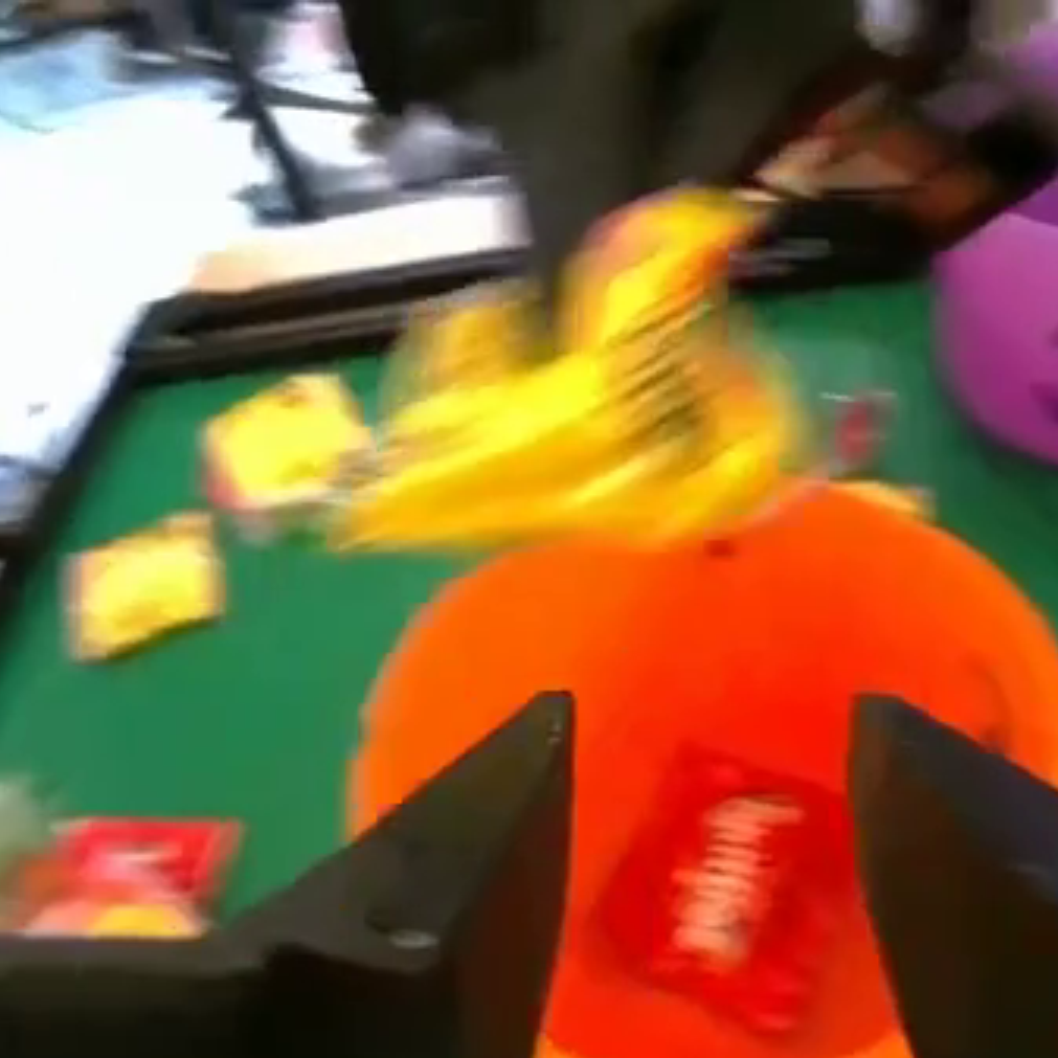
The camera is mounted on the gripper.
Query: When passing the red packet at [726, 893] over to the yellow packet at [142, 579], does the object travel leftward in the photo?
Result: yes
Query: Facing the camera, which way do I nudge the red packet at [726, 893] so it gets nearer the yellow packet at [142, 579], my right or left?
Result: right
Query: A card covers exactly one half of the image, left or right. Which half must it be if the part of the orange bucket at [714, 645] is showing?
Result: left
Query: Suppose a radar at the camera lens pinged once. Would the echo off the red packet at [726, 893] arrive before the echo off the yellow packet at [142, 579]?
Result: yes
